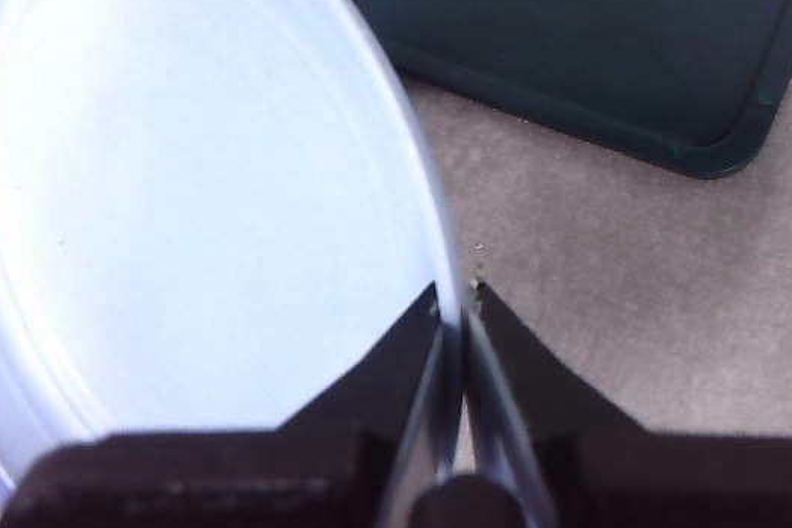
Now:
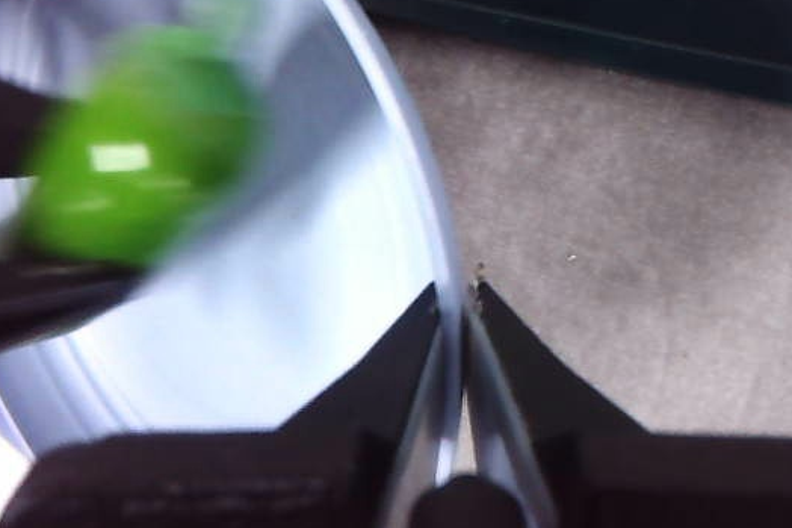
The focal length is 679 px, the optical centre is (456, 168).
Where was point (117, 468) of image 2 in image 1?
on the gripper
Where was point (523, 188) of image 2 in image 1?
[450, 193]
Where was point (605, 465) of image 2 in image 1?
on the gripper
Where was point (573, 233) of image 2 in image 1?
[482, 229]
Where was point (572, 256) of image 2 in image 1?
[479, 246]
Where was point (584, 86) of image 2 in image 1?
[505, 127]
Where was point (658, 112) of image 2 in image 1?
[554, 151]
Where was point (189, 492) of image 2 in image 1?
on the gripper
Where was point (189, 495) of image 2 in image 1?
on the gripper
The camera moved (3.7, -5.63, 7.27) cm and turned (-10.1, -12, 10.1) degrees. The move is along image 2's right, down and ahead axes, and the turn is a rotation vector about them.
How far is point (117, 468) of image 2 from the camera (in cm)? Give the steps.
Match in image 1: it moves with the camera, so can't triangulate
Depth ≈ 5.4 cm
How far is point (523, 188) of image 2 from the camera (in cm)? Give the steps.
Match in image 1: (450, 193)
Lens distortion: small
Without the rotation = (450, 193) rotated by (10.1, 12, -10.1) degrees = (588, 60)
Disparity in y = 60 − 188 = -128 px
Pixels from centre = 60 − 168 = -108 px
Depth = (focal length × move down − pixels from centre × move ahead) ÷ disparity = (679 × (-5.63) − (-108) × 7.27) ÷ (-128) = (-3822.77 − (-785.16)) ÷ (-128) = -3037.61 ÷ (-128) = 23.7 cm
